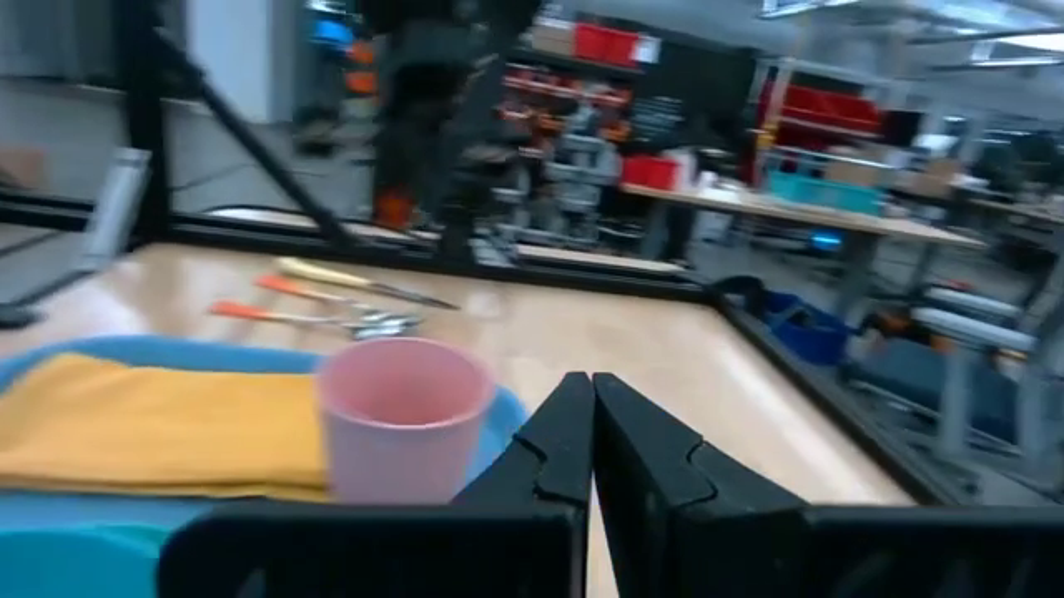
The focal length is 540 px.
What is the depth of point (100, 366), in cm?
35.6
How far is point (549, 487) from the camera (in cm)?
6.1
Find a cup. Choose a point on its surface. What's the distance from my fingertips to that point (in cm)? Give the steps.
Where the fingertips would meet: at (586, 392), depth ≈ 10.9 cm
Cup: at (404, 389), depth ≈ 27.2 cm
Ahead = object depth - fingertip depth = 27.2 - 10.9 = 16.3 cm
Right of the fingertips ≈ -7.6 cm
Down from the fingertips ≈ 2.6 cm
Straight-line distance = sqrt(ahead^2 + right^2 + down^2) = sqrt(16.3^2 + (-7.6)^2 + 2.6^2) = 18.2 cm
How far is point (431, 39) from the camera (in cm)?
37.4
